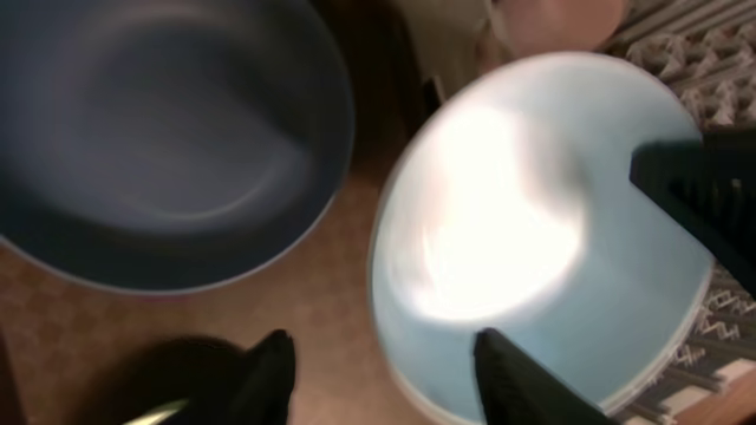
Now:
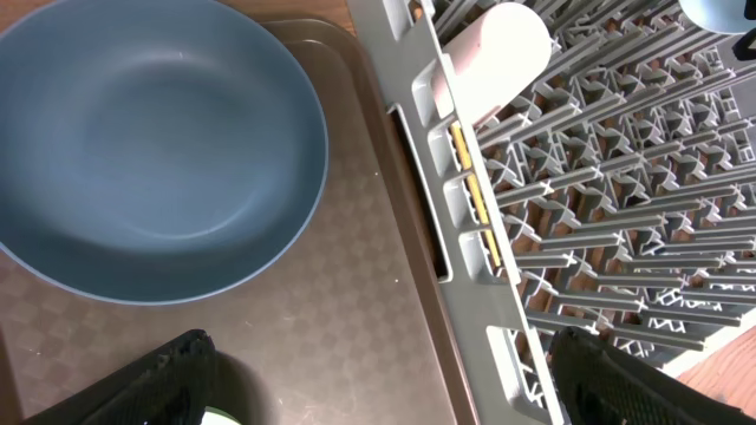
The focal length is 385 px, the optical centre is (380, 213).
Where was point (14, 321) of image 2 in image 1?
[10, 304]
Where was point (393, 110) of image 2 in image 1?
[428, 80]
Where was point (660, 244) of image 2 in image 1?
hidden
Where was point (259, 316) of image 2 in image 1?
[273, 305]
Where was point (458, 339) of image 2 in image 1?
hidden
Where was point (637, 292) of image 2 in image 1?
hidden
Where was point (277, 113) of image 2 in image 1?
[296, 80]
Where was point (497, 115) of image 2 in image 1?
hidden
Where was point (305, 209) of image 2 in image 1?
[326, 190]
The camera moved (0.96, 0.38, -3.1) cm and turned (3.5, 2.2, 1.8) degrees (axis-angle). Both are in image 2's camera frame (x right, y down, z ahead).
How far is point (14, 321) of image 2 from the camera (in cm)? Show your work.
In image 1: (10, 304)
Lens distortion: small
Corrected for the turn = (10, 304) rotated by (-3.5, -2.2, -1.8) degrees = (-23, 346)
Disparity in x = -23 - 14 = -37 px
Pixels from centre = -23 - 380 = -403 px
Depth = (focal length · move right - pixels from centre · move ahead) / disparity = (385 · 0.96 - (-403) · (-3.1)) / (-37) = (369.6 - 1249.3) / (-37) = -879.7 / (-37) = 23.8 cm
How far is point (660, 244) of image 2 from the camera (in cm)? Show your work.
In image 1: hidden, so can't triangulate
Estimated depth ≈ 41.2 cm
